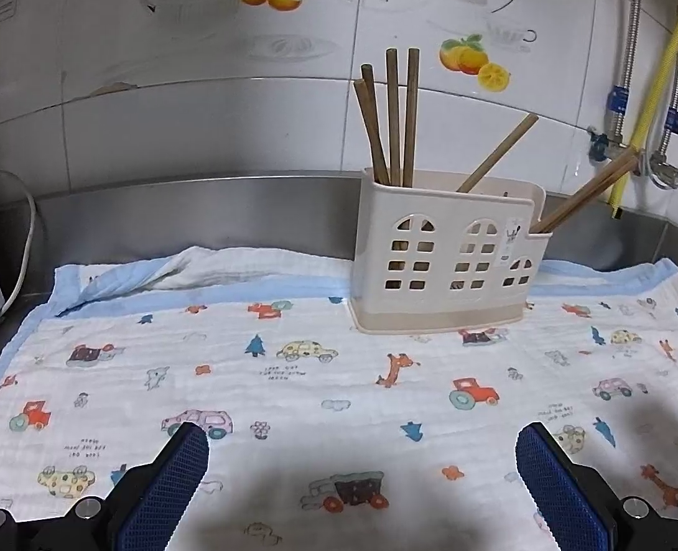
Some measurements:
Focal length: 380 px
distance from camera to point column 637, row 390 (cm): 29
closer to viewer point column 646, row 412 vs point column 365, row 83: point column 365, row 83
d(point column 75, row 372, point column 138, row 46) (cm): 33
